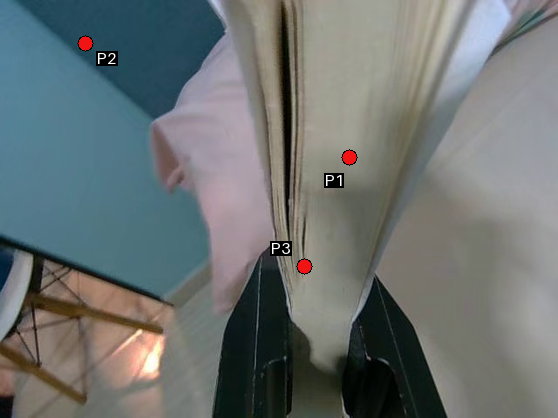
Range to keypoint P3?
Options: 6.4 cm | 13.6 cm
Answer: 6.4 cm
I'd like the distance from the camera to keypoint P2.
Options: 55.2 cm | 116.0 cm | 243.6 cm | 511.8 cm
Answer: 55.2 cm
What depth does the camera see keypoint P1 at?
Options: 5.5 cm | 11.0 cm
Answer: 5.5 cm
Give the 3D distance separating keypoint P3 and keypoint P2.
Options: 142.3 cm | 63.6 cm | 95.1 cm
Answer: 63.6 cm
